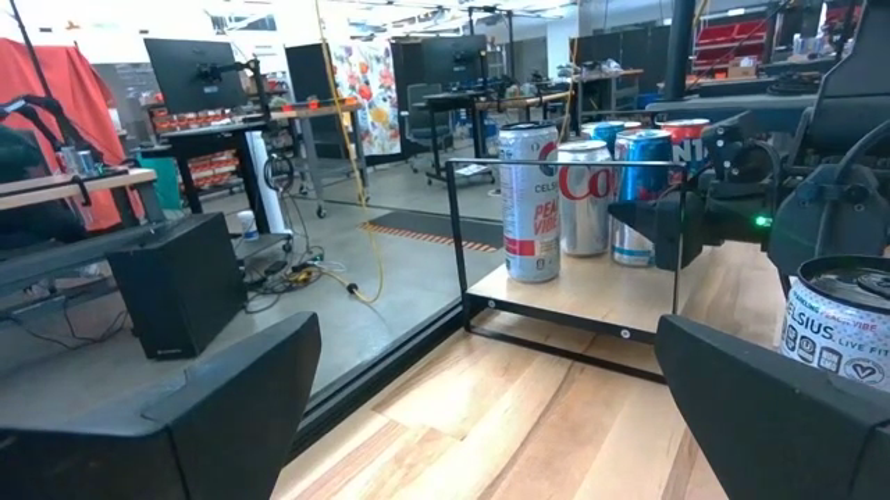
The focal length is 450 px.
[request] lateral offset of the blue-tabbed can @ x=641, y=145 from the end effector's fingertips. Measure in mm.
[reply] Right 179 mm.
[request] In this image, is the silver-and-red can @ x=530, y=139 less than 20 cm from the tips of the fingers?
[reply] No.
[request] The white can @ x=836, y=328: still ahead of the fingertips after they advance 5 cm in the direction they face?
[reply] Yes.
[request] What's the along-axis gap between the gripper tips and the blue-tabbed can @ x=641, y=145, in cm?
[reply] About 35.6 cm.
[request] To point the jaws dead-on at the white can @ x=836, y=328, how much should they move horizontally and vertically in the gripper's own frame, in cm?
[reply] Right 16.4 cm / down 4.5 cm.
